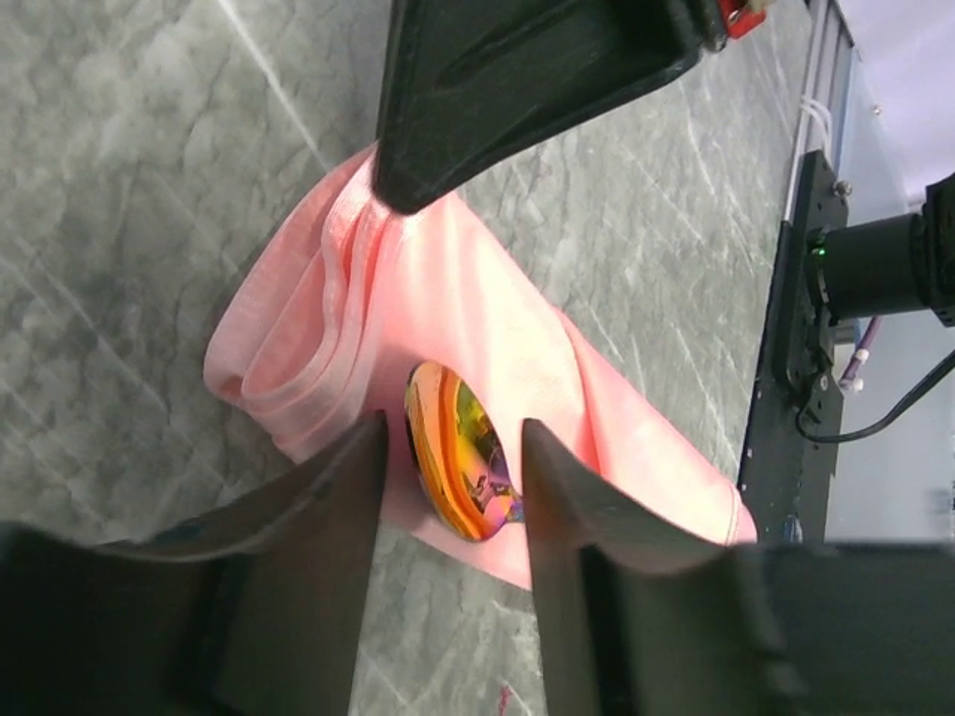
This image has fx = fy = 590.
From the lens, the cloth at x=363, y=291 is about 5.4 inches away.
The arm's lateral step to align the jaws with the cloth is 0.8 inches to the left.
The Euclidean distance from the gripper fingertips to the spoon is 0.2 inches.
